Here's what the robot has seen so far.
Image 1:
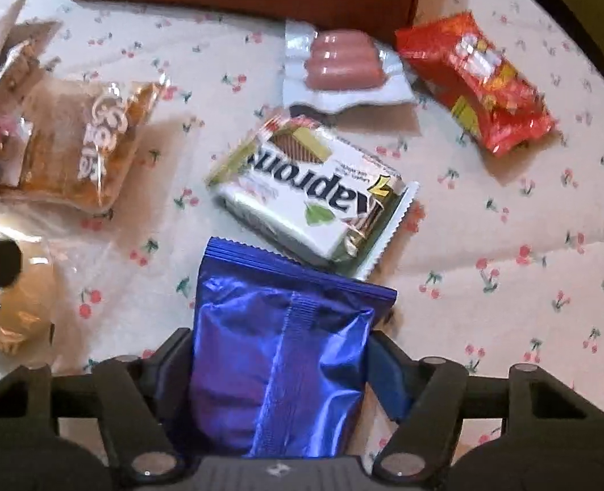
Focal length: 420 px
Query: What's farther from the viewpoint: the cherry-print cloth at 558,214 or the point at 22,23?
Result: The point at 22,23
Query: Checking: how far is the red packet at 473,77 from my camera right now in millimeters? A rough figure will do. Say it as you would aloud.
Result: Two hundred seven millimetres
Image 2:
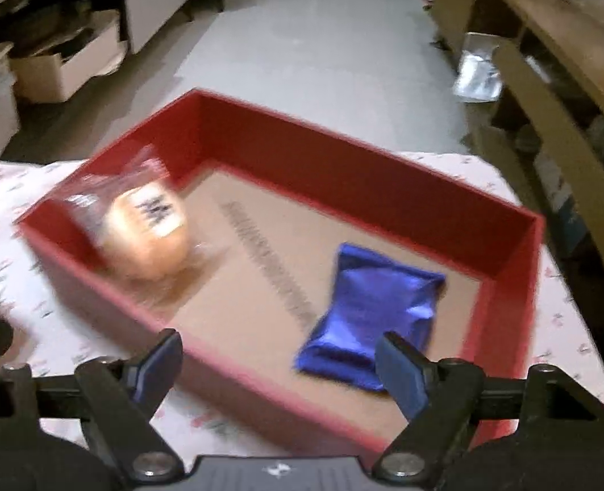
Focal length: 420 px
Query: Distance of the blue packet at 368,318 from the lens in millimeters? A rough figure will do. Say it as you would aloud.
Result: Two hundred fifty millimetres
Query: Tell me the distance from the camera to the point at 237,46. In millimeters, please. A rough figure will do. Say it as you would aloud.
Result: One thousand two hundred millimetres
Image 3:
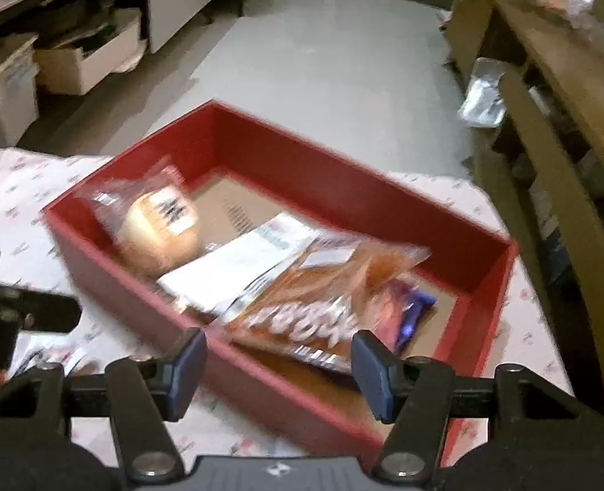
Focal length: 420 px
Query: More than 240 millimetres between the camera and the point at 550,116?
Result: Yes
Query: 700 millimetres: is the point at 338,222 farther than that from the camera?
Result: No
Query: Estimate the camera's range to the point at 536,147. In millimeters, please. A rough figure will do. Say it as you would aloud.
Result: Five hundred forty-four millimetres
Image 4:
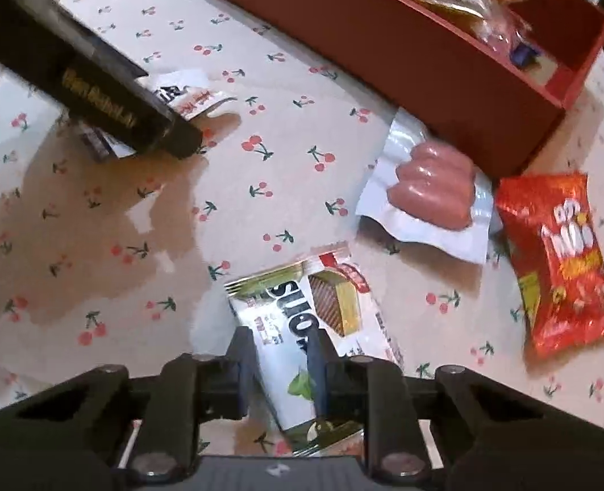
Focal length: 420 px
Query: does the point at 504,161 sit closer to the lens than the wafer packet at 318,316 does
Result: No
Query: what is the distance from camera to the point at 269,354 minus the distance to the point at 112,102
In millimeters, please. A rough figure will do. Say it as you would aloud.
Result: Forty-five millimetres
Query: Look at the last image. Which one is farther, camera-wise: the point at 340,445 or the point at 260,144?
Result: The point at 260,144
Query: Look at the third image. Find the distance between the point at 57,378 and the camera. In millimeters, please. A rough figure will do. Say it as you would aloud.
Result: Seventy-four millimetres
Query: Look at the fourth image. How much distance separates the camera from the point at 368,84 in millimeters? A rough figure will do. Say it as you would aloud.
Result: Two hundred fifty-two millimetres
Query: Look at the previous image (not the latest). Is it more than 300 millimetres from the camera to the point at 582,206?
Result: Yes
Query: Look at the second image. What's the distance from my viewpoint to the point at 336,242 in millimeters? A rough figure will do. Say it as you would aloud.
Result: Three hundred eleven millimetres
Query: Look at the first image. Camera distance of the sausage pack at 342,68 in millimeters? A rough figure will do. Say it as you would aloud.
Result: Two hundred seventeen millimetres
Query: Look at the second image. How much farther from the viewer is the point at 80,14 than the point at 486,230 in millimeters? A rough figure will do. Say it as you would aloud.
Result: Four hundred forty-seven millimetres
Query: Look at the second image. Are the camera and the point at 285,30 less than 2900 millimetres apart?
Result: Yes
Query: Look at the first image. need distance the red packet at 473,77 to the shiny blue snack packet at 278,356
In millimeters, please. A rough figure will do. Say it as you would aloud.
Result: One hundred seventy-nine millimetres
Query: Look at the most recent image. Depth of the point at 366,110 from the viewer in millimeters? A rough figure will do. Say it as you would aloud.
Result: Two hundred forty-four millimetres
